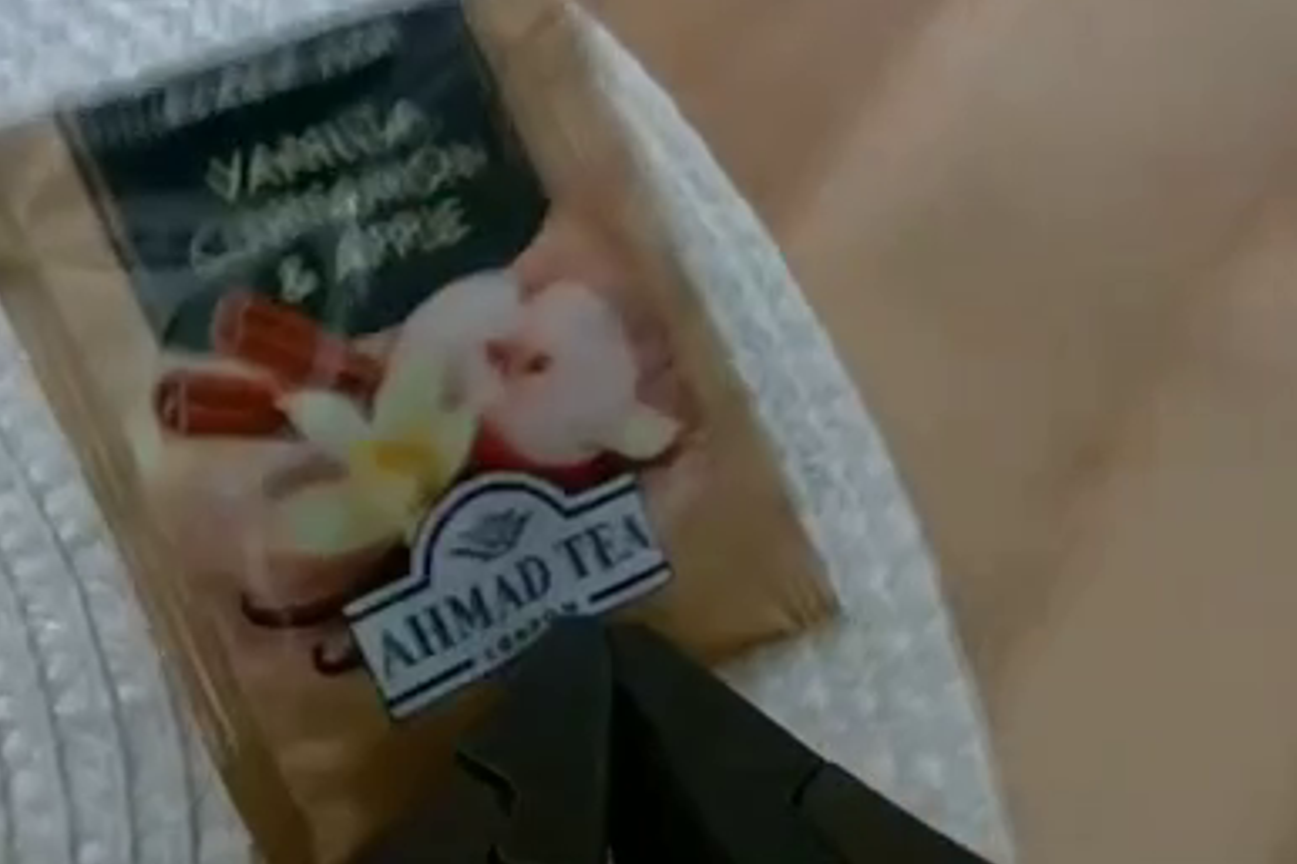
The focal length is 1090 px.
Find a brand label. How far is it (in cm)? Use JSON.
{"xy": [535, 553], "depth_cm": 11.0}
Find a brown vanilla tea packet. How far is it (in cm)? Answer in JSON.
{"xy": [357, 317], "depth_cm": 10.9}
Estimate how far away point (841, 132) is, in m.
0.138
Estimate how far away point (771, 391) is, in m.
0.121
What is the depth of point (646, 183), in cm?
12.3
